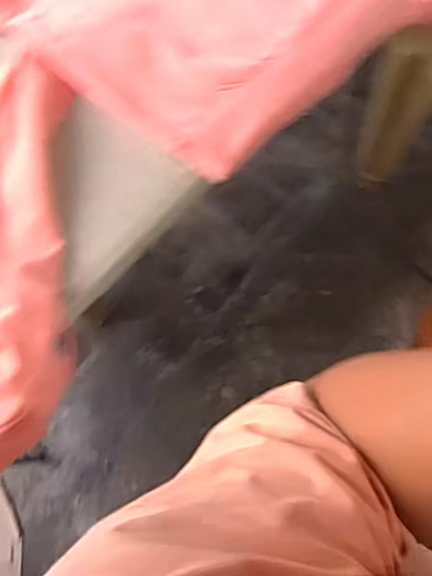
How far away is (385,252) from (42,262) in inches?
41.65

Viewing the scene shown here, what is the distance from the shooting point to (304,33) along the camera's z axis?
0.732 meters

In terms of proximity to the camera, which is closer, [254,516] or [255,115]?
[254,516]

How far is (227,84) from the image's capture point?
0.719 metres

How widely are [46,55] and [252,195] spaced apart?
91.1cm

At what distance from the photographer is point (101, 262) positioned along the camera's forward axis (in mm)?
723

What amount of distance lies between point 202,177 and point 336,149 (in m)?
0.914

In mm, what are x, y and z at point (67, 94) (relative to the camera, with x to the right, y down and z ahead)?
(-194, -255, 750)

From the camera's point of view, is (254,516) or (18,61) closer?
(254,516)

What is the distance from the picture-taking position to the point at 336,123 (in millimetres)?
1513

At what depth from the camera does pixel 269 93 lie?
0.733 meters

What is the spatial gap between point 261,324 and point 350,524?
1.251 m

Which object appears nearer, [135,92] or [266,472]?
[266,472]

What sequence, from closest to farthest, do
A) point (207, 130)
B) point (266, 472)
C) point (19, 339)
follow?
point (266, 472), point (19, 339), point (207, 130)

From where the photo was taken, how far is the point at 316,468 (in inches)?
9.36

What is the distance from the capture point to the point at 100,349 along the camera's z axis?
1475 mm

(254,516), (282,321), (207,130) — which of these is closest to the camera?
(254,516)

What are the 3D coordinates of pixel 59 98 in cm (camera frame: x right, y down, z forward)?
(-20.3, -24.8, 74.6)

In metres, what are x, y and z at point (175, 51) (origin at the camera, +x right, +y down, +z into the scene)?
(-0.054, -0.325, 0.773)

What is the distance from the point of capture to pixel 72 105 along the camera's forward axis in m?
0.751

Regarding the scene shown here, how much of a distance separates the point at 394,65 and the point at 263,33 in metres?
0.522

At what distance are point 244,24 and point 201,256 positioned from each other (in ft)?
2.502

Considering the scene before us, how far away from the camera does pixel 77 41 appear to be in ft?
2.497
